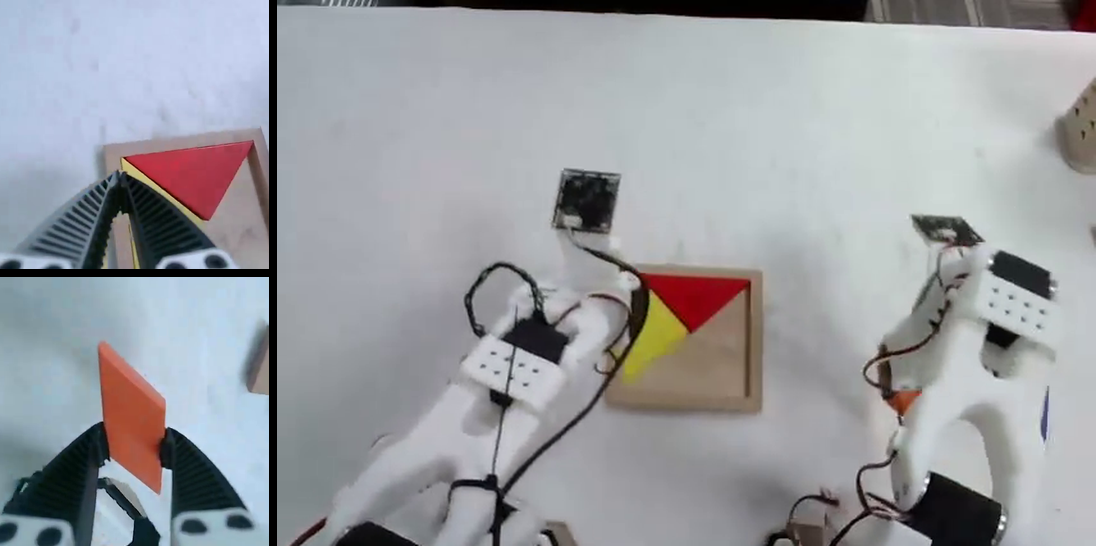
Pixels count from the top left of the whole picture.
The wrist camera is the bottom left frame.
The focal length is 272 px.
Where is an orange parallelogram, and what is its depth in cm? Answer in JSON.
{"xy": [130, 414], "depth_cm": 11.3}
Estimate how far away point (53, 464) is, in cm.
9.9
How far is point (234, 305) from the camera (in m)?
0.128
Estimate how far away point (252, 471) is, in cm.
18.2
